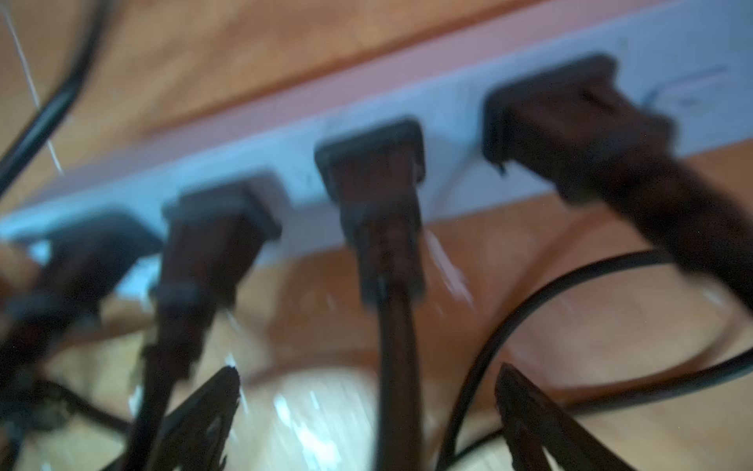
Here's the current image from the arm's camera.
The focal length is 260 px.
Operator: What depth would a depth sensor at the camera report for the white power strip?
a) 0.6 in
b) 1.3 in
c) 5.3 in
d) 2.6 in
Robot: d)
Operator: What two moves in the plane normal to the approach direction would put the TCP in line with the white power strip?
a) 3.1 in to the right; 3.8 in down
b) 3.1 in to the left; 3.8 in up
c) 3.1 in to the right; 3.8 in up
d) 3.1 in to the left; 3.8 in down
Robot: c)
